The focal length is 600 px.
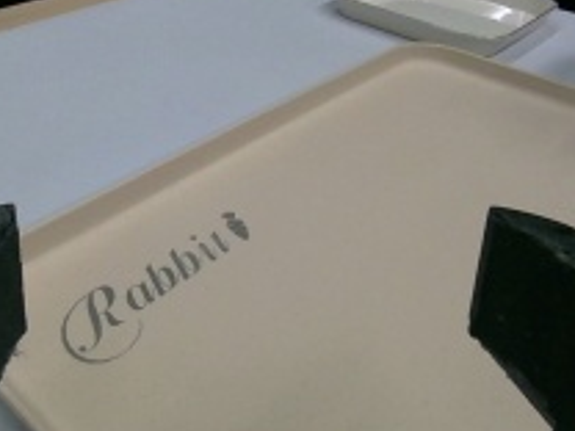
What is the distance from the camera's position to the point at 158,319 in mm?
224

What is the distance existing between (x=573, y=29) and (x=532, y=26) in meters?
0.053

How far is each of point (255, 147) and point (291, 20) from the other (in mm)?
208

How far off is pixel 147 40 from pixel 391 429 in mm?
336

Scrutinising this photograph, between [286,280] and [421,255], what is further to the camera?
[421,255]

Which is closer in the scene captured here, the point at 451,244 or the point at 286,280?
the point at 286,280

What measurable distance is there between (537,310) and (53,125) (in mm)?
299

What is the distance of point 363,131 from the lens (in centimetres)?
35.6

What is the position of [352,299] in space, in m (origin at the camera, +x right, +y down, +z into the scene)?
(0.025, 0.034, 0.248)

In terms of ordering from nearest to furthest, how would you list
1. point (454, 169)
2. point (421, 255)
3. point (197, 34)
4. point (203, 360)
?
point (203, 360) < point (421, 255) < point (454, 169) < point (197, 34)

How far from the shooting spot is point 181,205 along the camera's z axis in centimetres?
27.9

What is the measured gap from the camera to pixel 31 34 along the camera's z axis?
41.8cm

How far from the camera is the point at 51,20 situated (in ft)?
1.448

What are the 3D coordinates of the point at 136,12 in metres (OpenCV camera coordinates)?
(-0.123, -0.166, 0.473)

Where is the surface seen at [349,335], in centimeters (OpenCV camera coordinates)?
(2.2, 4.5, 23.3)

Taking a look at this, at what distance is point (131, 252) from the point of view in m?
0.250

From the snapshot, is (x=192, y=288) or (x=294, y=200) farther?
(x=294, y=200)

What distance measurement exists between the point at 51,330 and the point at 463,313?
16.0 cm

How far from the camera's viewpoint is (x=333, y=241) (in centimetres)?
27.5

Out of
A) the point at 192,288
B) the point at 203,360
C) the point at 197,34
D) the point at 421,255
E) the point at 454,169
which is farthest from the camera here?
the point at 197,34

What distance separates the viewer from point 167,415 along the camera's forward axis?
19.4 centimetres

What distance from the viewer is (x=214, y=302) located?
0.235 m

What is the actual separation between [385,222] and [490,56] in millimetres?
241
